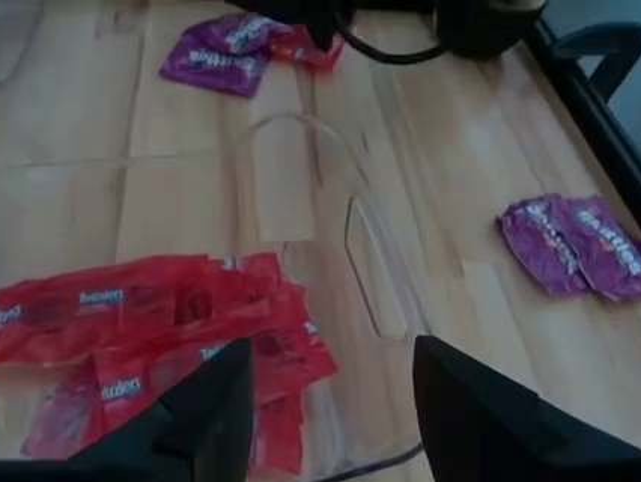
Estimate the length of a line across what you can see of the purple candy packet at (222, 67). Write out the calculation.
Physical size ≈ 8.4 cm
Edge pixels: (168, 54), (260, 76)
Size in pixels = √((260 - 168)² + (76 - 54)²) = 95 px
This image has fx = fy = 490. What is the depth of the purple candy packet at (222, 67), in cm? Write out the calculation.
Distance = focal length × physical size / size in pixels = 490 × 8.4 / 95 = 43.3 cm
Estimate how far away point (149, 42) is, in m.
0.443
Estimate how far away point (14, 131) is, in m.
0.364
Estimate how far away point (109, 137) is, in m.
0.369
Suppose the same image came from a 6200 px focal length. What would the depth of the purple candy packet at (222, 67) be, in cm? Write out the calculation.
Distance = focal length × physical size / size in pixels = 6200 × 8.4 / 95 = 548.2 cm
